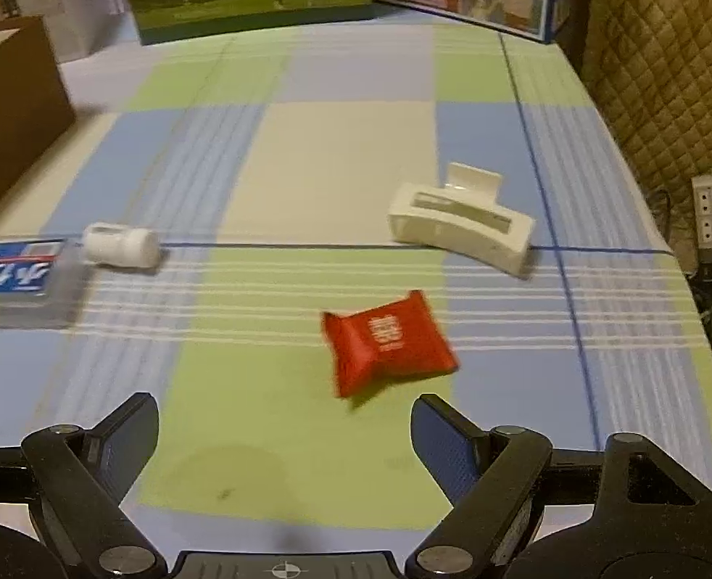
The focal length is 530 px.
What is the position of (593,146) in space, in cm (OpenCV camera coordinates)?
(19.7, -11.3, 40.2)

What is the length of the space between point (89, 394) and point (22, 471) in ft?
0.724

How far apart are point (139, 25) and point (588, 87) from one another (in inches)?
22.18

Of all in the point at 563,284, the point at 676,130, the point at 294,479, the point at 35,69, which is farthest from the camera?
the point at 676,130

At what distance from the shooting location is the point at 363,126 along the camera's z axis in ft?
1.390

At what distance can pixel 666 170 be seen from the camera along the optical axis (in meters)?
0.704

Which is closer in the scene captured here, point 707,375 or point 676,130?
point 707,375

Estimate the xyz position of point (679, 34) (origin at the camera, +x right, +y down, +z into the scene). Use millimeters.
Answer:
(435, -320, 556)

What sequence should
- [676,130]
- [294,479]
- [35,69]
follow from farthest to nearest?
[676,130] → [35,69] → [294,479]

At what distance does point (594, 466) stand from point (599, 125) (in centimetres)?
41.5

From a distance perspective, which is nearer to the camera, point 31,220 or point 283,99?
point 31,220

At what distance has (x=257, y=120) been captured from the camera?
437 mm

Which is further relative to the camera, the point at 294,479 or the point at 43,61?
the point at 43,61

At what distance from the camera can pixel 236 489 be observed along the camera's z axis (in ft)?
0.781

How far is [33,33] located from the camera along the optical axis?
37.1 centimetres

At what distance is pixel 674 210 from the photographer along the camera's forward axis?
2.447 ft

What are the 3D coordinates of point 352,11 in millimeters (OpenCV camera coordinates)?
(3, -311, 552)

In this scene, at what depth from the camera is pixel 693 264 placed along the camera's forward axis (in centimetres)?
71.1

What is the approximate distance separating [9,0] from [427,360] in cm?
60.6

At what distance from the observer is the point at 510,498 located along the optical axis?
73 mm

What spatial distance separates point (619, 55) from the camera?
589 mm

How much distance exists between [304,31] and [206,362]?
0.421m

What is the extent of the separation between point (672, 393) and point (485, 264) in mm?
139
